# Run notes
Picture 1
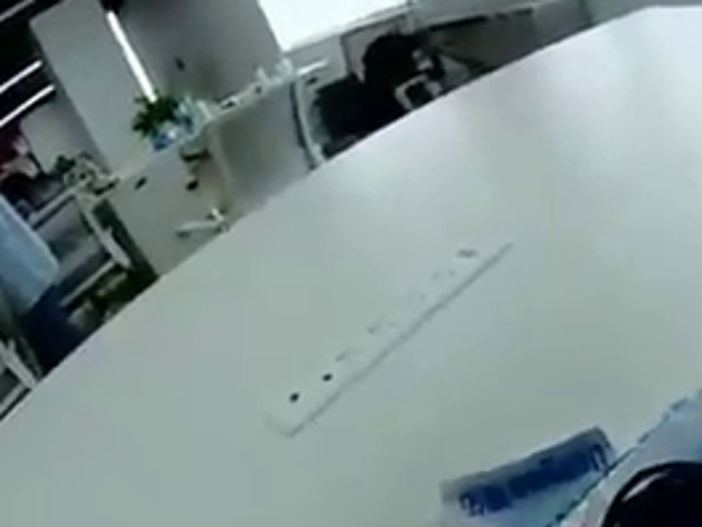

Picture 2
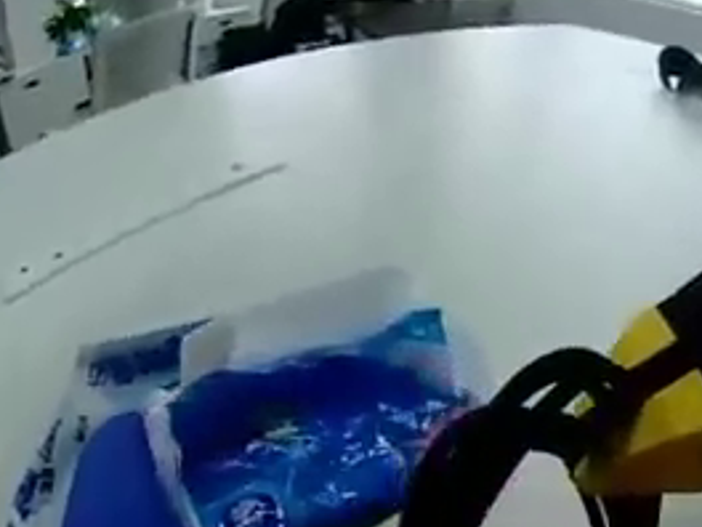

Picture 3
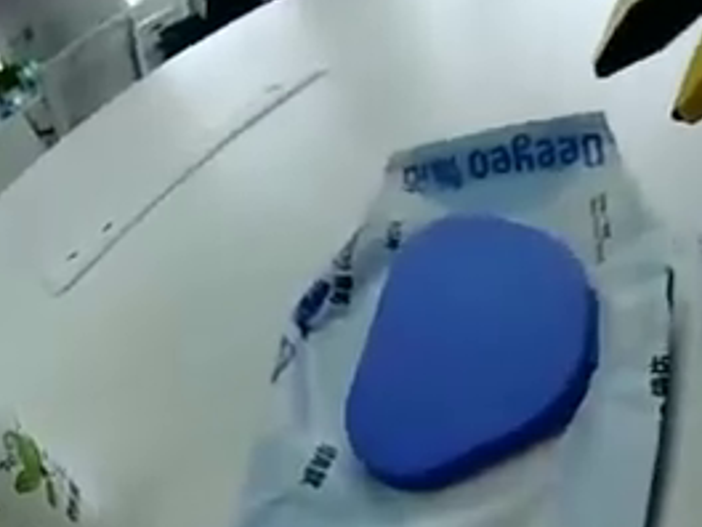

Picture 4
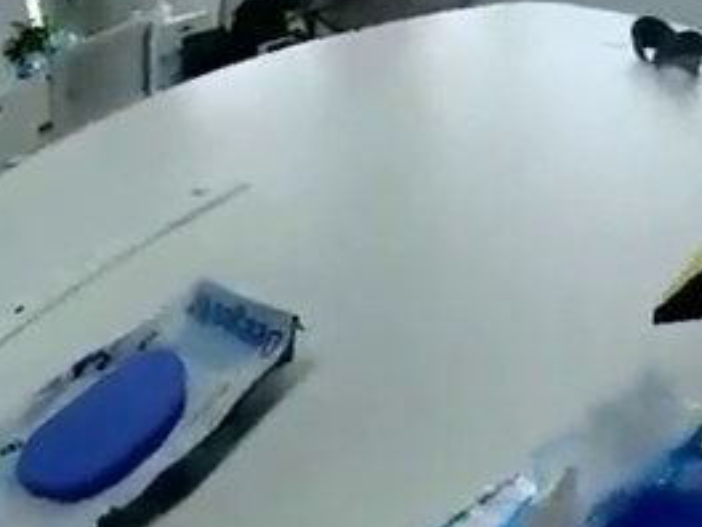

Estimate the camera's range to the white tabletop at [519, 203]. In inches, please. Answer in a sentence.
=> The distance between the camera and the white tabletop at [519, 203] comes out to 16.5 in.
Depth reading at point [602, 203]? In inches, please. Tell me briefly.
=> Point [602, 203] is at a depth of 16.1 in.
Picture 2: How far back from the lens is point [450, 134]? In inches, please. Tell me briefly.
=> The z-distance from the camera to point [450, 134] is 23.9 in.
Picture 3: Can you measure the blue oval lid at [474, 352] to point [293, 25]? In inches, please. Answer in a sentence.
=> From the blue oval lid at [474, 352] to point [293, 25] it is 28.2 in.
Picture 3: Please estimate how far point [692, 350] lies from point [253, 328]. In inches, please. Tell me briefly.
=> Going straight from point [692, 350] to point [253, 328] covers 6.6 in.
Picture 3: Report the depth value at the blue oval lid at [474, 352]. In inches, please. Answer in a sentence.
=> The blue oval lid at [474, 352] has a depth from the camera of 6.4 in.
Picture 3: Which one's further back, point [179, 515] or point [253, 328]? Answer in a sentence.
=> Given point [179, 515] and point [253, 328], the farther one from the lens is point [253, 328].
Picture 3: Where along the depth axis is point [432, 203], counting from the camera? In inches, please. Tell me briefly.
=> Looking through the camera, point [432, 203] is about 9.2 in away.
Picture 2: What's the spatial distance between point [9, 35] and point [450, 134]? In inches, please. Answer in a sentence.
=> The segment joining point [9, 35] and point [450, 134] has a length of 213.2 in.
